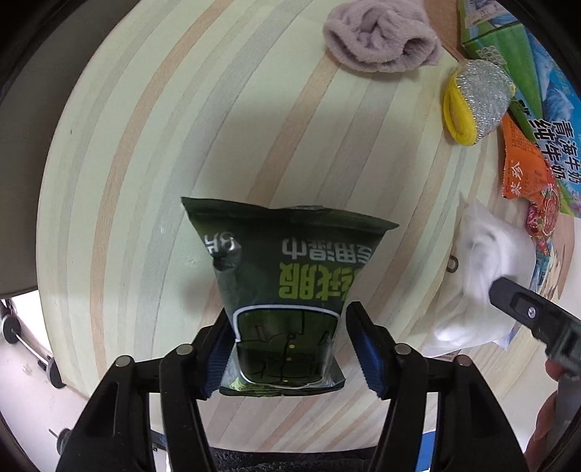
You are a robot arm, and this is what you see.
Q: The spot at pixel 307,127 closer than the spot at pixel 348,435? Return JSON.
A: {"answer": true}
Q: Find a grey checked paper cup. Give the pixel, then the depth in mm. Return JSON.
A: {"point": null, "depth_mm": null}
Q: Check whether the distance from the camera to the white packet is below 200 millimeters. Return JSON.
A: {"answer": true}
